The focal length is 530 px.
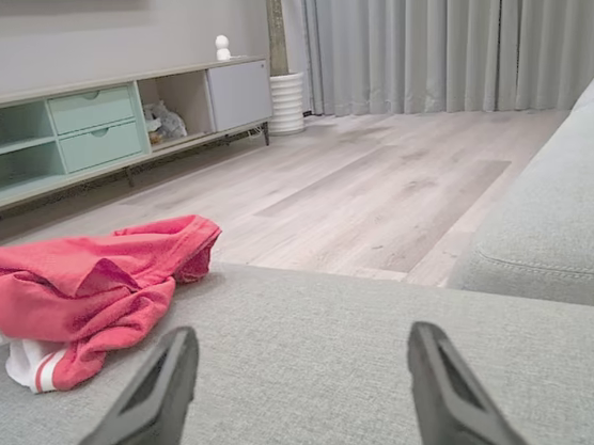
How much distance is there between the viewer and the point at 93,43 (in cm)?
259.8

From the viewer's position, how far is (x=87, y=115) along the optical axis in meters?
2.233

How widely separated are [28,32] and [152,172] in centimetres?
84.2

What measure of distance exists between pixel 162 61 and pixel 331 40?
1460 millimetres

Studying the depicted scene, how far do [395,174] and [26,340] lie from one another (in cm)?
202.9

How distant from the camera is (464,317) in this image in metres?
0.378

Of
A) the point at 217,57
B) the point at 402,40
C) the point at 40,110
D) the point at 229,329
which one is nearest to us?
the point at 229,329

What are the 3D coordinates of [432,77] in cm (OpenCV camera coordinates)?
(90.1, -95.5, 368.5)

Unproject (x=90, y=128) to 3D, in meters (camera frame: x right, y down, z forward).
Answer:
(-0.851, -0.381, 2.241)

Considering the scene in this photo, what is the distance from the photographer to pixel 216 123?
2.841m

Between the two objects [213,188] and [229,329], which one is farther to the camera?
[213,188]

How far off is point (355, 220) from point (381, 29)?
2.399 m

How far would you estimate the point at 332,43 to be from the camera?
3.962m

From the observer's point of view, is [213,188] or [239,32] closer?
[213,188]

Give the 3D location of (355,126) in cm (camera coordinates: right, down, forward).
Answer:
(37.3, -60.4, 350.1)

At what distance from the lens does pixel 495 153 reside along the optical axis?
242.2 cm

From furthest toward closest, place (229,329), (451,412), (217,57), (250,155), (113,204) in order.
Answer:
(217,57)
(250,155)
(113,204)
(229,329)
(451,412)

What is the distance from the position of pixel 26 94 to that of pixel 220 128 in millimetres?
1047

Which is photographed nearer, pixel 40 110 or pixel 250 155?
pixel 40 110

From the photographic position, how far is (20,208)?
2474 mm

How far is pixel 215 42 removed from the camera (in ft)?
10.754

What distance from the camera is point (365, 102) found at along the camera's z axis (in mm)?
3959

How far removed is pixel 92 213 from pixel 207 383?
2.082 metres
